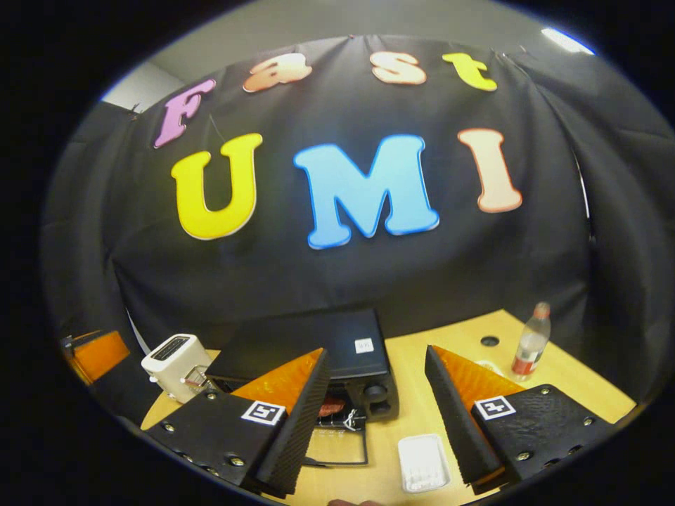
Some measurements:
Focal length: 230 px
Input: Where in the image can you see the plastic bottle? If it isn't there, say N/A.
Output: <530, 349>
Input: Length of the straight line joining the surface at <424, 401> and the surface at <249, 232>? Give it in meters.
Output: 0.614 m
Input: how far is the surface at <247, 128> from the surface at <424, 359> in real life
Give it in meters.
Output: 0.854 m
